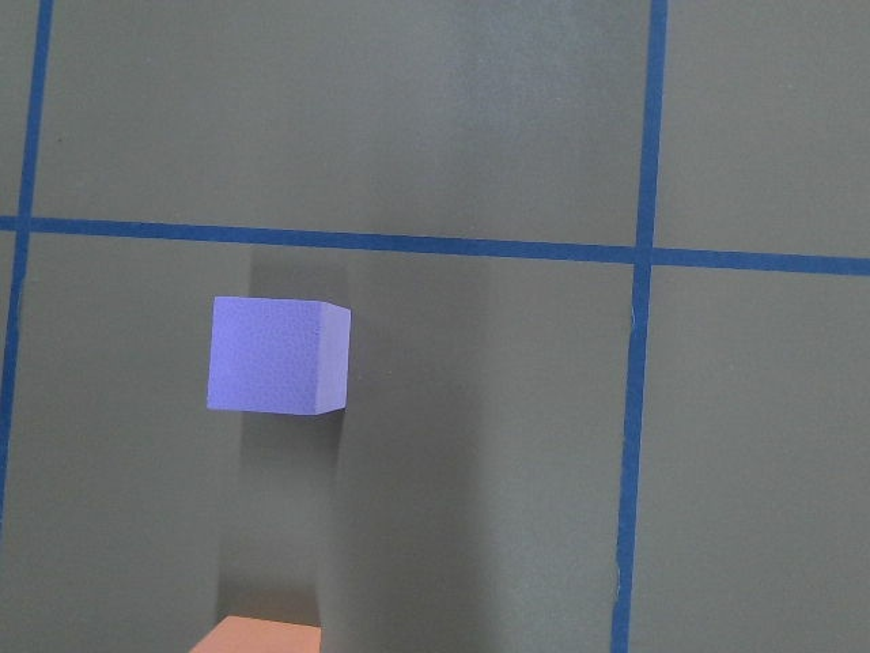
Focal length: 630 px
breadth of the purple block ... 0.079 m.
